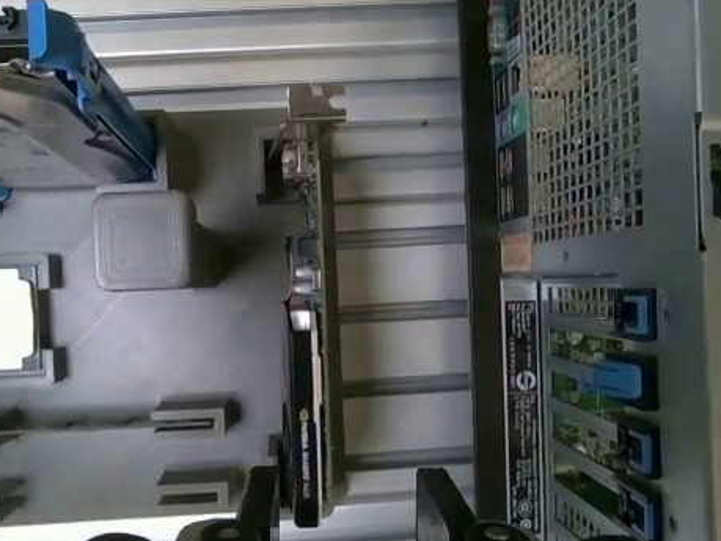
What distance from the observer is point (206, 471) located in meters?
0.307

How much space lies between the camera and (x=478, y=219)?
315 mm

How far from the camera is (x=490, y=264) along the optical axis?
31.5 cm

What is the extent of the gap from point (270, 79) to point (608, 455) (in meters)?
0.234

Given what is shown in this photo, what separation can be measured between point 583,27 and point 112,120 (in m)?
0.168

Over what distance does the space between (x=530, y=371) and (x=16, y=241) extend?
0.873ft

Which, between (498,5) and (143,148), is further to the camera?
(498,5)

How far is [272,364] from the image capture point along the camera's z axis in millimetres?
314

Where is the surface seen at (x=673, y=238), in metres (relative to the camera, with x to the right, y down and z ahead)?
(0.086, -0.009, 0.178)

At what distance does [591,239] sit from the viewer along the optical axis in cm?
22.4

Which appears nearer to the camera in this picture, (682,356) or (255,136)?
(682,356)

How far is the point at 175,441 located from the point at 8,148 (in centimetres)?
16.2

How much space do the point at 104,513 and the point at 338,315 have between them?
0.520 ft

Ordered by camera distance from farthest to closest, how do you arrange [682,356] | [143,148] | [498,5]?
1. [498,5]
2. [143,148]
3. [682,356]

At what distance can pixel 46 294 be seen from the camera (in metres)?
0.300

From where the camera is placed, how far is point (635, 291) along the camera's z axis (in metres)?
0.196

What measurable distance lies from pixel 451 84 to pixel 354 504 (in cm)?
22.6

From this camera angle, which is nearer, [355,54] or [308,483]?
[308,483]

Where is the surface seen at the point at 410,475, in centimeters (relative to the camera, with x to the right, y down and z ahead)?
(2.6, 10.9, 32.8)

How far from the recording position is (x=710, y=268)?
16.7cm

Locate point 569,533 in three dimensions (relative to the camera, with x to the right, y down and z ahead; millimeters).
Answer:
(96, 122, 290)

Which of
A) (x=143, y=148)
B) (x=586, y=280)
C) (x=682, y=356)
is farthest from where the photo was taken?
(x=143, y=148)

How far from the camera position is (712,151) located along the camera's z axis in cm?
16.8
